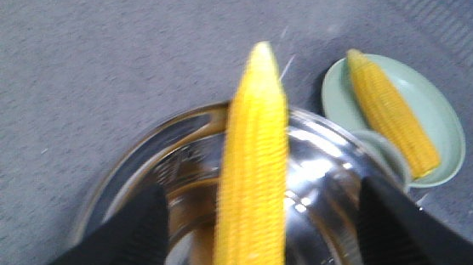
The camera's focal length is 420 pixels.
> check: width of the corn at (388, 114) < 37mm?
No
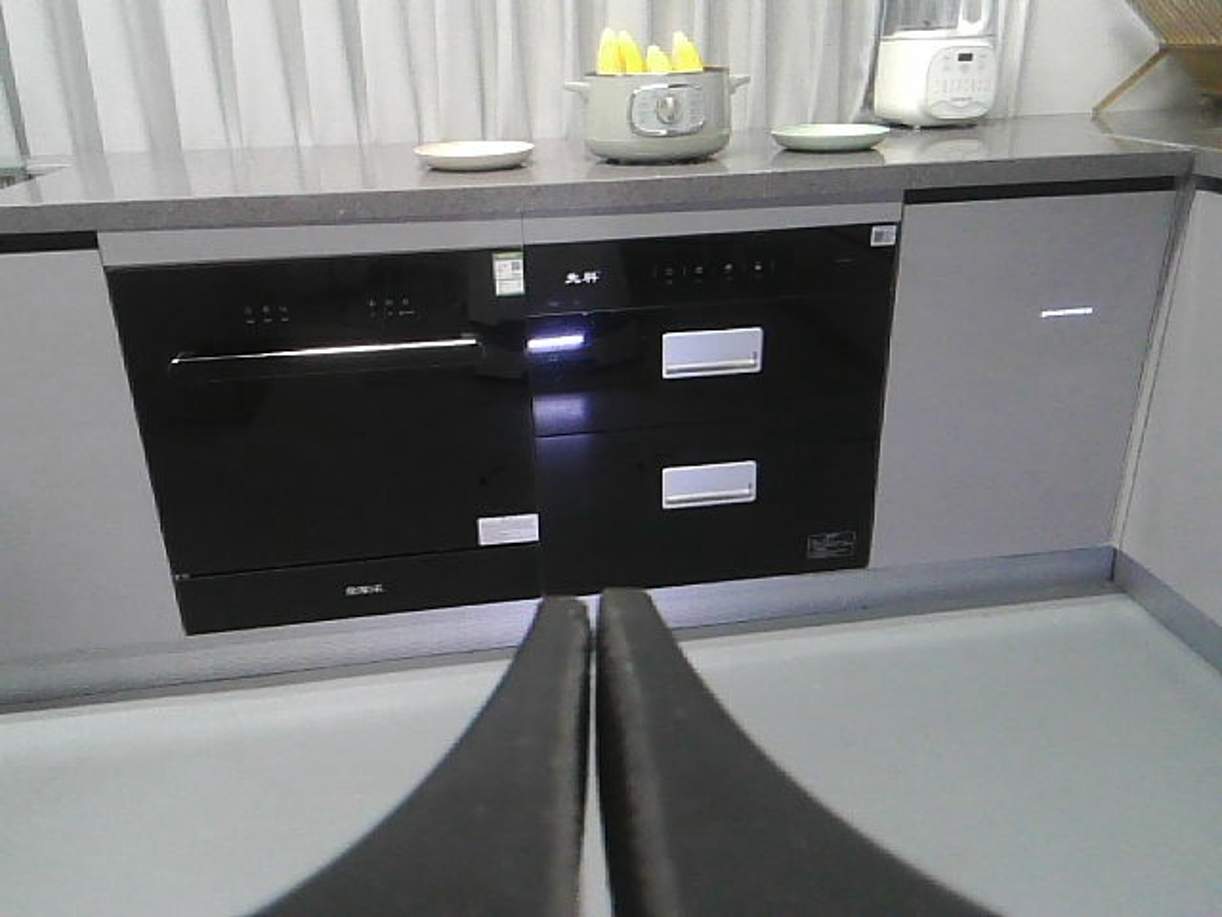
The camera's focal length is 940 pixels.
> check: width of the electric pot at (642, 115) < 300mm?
Yes
